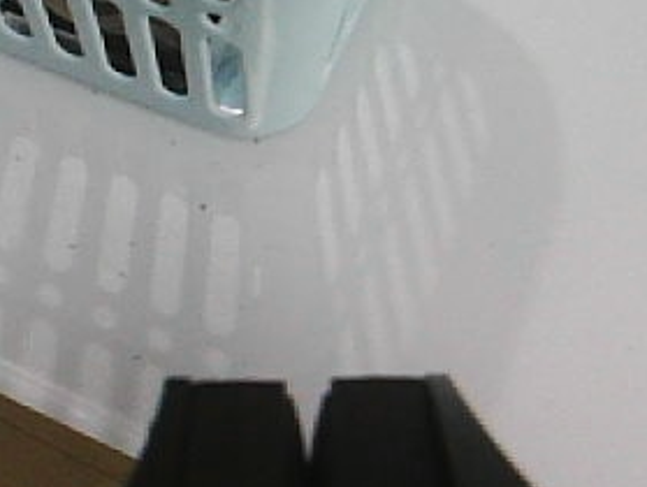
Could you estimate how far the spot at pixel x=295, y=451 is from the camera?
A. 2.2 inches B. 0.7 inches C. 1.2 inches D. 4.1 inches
D

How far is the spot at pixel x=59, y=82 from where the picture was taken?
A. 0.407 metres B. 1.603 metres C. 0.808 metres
A

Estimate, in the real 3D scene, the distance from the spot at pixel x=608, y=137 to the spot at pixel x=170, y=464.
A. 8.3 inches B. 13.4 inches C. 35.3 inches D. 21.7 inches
B

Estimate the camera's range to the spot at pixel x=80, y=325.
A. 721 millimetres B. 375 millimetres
B

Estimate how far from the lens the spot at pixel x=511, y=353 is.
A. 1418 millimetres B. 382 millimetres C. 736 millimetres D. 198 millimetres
B

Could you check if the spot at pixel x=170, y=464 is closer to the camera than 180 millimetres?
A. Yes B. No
A

